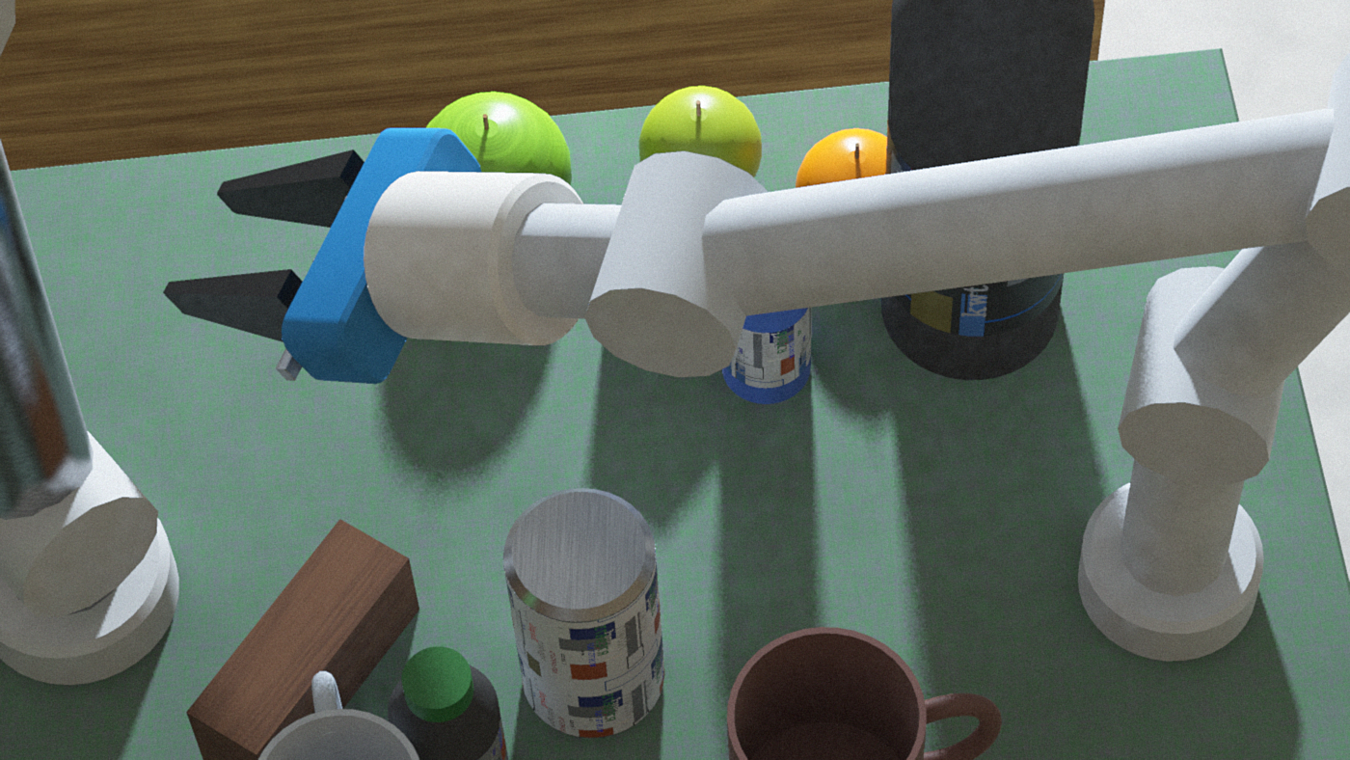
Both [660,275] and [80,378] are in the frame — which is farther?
[80,378]

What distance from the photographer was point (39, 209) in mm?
1687

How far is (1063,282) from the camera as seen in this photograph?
5.392 feet

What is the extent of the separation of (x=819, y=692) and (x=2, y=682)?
382 mm

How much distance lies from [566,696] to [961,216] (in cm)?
32.6

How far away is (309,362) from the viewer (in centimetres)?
143.2

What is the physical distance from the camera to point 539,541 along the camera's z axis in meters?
1.44

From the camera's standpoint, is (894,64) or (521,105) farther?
(521,105)

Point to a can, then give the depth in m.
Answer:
[585, 611], 1.418 m

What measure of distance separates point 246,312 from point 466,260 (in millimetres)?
138

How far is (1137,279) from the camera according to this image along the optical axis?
1.64 meters

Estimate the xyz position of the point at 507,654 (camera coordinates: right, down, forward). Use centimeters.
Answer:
(-7.8, 12.8, 154.4)

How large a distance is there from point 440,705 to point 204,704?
0.414 feet

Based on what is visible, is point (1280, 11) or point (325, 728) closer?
point (325, 728)

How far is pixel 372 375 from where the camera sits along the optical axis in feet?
4.68

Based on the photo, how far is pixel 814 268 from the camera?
1.31 m

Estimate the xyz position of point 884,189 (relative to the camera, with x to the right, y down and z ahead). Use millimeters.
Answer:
(82, -75, 1304)

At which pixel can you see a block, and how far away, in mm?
[307, 640], 1495 mm

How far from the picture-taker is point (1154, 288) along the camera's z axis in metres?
1.41
